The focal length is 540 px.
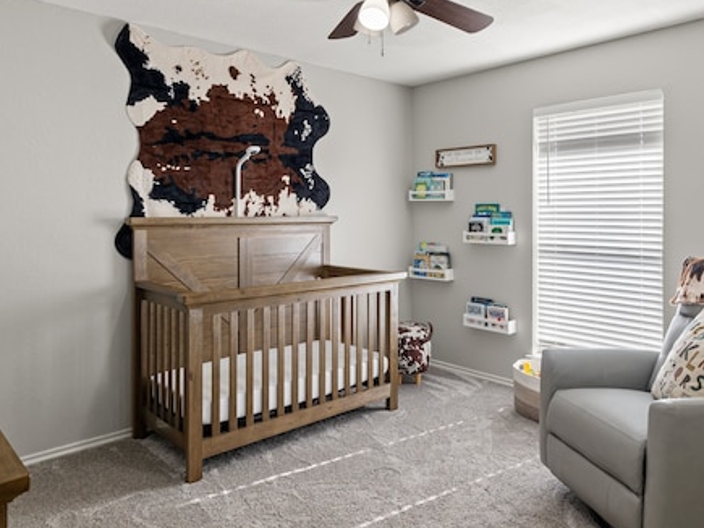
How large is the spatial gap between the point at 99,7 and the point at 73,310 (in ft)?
5.20

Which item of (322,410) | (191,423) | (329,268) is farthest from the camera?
(329,268)

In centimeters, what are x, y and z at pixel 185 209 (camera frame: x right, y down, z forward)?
(-99, -33, 331)

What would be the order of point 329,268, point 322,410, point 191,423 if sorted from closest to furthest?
1. point 191,423
2. point 322,410
3. point 329,268

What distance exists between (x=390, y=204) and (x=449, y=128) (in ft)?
2.55

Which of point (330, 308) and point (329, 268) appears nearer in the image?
point (330, 308)

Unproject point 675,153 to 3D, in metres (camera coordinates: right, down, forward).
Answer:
(1.87, -0.64, 2.98)

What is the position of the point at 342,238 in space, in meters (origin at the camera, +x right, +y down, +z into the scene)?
(-0.07, -0.20, 4.17)

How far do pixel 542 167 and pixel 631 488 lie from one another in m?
2.33

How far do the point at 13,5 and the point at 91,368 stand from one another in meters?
1.89

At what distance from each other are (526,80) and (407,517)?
291 cm

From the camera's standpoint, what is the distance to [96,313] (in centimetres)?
308

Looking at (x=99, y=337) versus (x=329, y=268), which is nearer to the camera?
(x=99, y=337)

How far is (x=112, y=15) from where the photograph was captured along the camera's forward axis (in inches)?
116

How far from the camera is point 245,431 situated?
2.85 metres

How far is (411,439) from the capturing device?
307cm

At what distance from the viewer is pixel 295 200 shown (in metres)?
3.85

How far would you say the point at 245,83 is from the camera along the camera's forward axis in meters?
3.54

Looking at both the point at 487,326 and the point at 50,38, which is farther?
the point at 487,326

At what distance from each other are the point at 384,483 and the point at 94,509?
1246mm

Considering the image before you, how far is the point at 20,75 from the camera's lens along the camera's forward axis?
276 cm

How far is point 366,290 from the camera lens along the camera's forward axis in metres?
3.38

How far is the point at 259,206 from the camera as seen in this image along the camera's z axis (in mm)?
3653
